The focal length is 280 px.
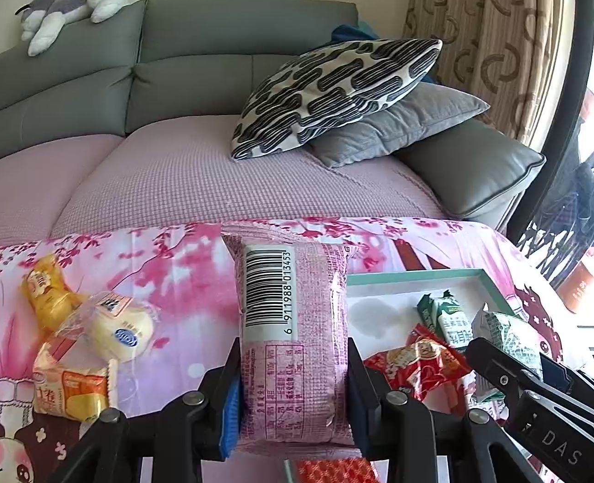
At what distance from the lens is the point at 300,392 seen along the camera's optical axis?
85 mm

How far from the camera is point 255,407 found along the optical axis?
8.4 centimetres

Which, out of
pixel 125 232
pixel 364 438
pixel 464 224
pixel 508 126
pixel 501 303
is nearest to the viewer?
pixel 364 438

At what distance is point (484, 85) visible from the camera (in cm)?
65.8

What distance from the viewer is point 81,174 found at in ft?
1.66

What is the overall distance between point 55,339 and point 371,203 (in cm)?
47.4

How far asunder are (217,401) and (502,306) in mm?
351

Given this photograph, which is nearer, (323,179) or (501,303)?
(501,303)

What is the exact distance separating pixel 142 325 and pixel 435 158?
595mm

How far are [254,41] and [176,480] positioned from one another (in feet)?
3.35

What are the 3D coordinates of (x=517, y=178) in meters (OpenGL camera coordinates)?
(0.466, 0.149, -0.456)

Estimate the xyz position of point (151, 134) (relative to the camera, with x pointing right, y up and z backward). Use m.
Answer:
(-0.365, 0.283, -0.618)

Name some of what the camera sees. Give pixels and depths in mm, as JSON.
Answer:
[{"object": "pink packet", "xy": [292, 343], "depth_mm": 92}]

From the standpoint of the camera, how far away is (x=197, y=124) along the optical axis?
2.206 ft

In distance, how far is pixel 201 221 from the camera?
37.3 centimetres

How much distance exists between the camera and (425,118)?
0.49 meters

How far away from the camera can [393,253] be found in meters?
0.35

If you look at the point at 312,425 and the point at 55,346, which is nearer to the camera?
the point at 312,425
